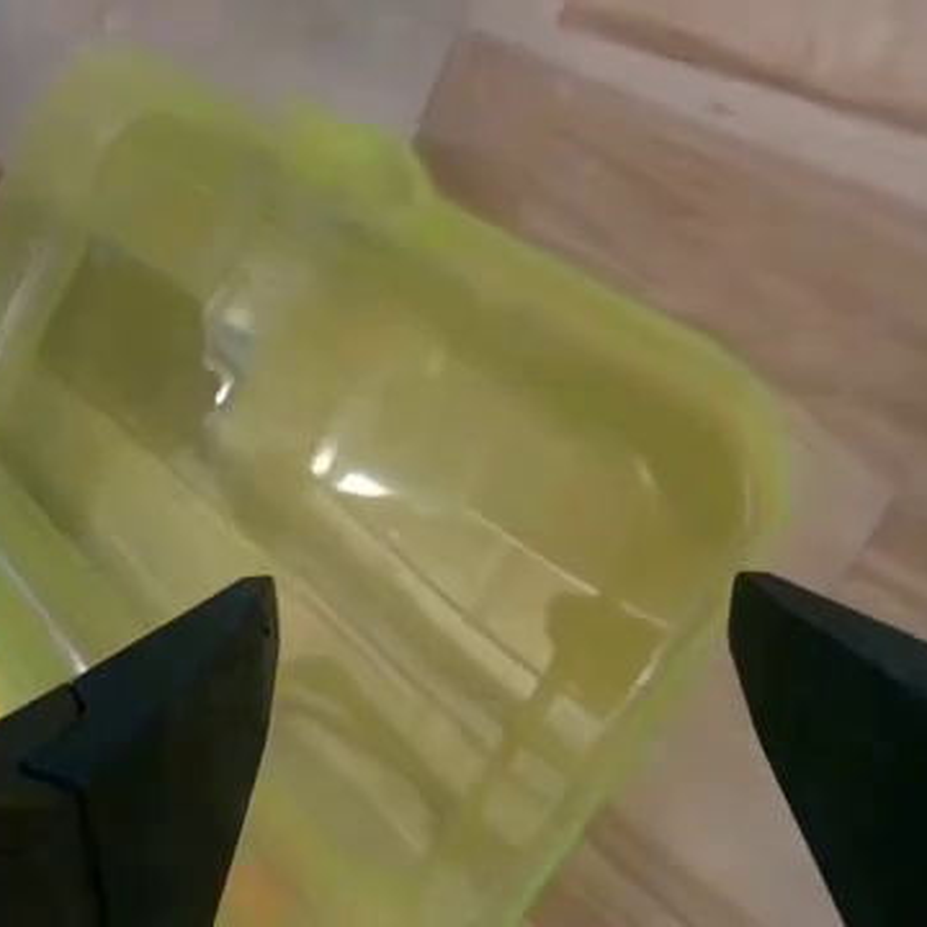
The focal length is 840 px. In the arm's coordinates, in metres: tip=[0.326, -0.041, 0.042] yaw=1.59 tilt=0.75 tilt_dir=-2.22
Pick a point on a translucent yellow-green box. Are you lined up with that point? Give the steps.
Translucent yellow-green box: at (261, 374)
Where the gripper would land, going straight down: (656, 586)
Gap right in the picture ≈ -0.096 m
Gap up in the picture ≈ 0.048 m
Picture right, in the arm's axes = (cos(yaw), sin(yaw)) = (cos(1.59), sin(1.59)) = (-0.019, 1.000)
Picture up, in the arm's axes = (-sin(yaw), cos(yaw)) = (-1.000, -0.019)
Move = gap right · picture right + gap up · picture up = -0.096 · (-0.019, 1.000) + 0.048 · (-1.000, -0.019) = (-0.046, -0.097) m
Goal = tip + move = (0.326, -0.041) + (-0.046, -0.097) = (0.280, -0.138) m
Length of the move = √((-0.046)² + (-0.097)²) = 0.107 m
Lined up (within 0.02 m)? 0.107 ≥ 0.02, so no
